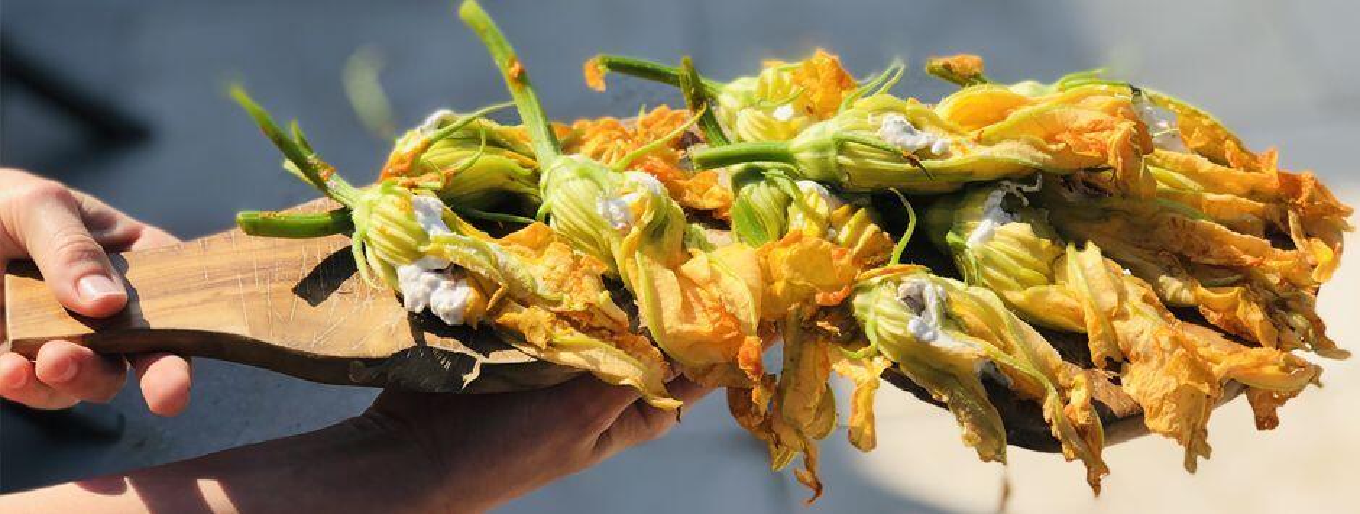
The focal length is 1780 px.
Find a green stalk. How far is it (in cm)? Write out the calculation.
Pixel: (650, 71)
Endpoints: (591, 60), (721, 87)
Size in pixels = sqrt((721 - 591)**2 + (87 - 60)**2) = 133 px
True size ~ 5.1 cm
Distance = focal length * true size / size in pixels = 1780 * 5.1 / 133 = 68.3 cm
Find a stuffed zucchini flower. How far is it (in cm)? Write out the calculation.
Pixel: (962, 142)
Endpoints: (693, 155), (1145, 138)
Size in pixels = sqrt((1145 - 693)**2 + (155 - 138)**2) = 452 px
True size ~ 15.9 cm
Distance = focal length * true size / size in pixels = 1780 * 15.9 / 452 = 62.6 cm
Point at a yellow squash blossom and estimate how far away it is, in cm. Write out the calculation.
Pixel: (1103, 313)
Endpoints: (938, 203), (1271, 414)
Size in pixels = sqrt((1271 - 938)**2 + (414 - 203)**2) = 394 px
True size ~ 13.4 cm
Distance = focal length * true size / size in pixels = 1780 * 13.4 / 394 = 60.5 cm
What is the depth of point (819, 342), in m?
0.599
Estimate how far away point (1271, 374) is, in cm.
59.8
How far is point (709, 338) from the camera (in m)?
0.577
